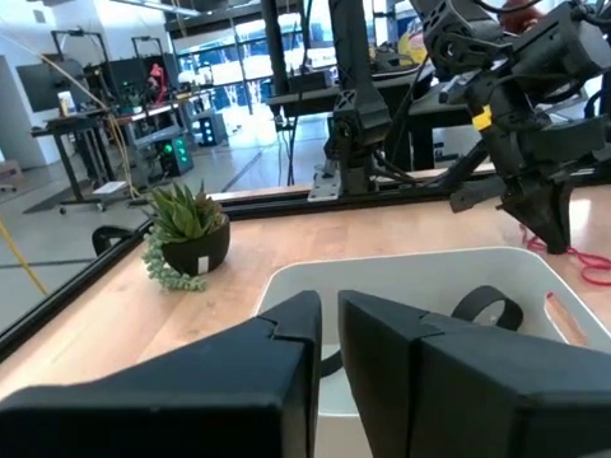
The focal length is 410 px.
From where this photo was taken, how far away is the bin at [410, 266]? 328 millimeters.
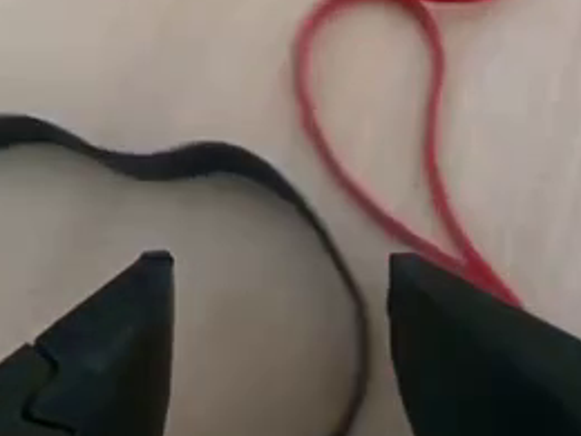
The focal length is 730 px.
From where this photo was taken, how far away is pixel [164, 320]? 92 millimeters.
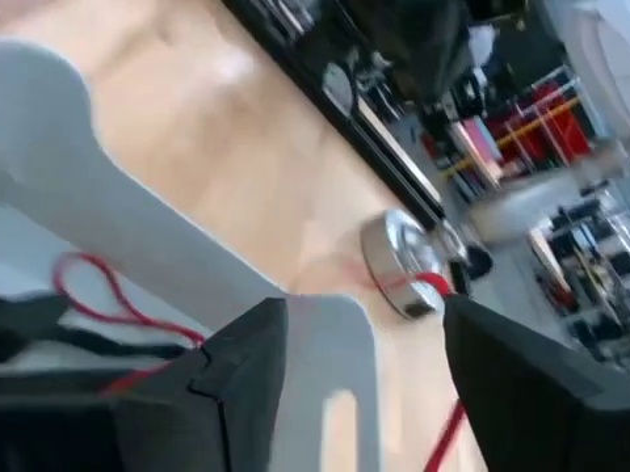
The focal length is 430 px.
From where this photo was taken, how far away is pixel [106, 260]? 207 millimeters.
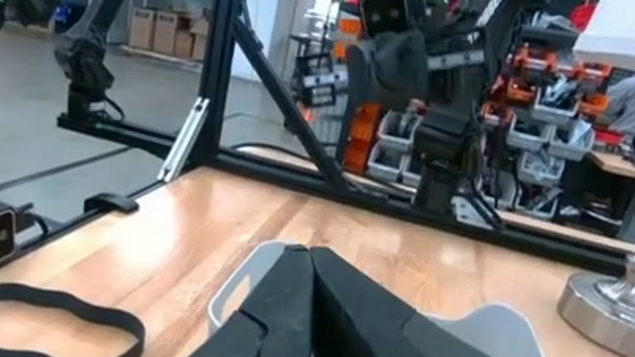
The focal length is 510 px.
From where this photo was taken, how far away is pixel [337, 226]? 669 millimeters.
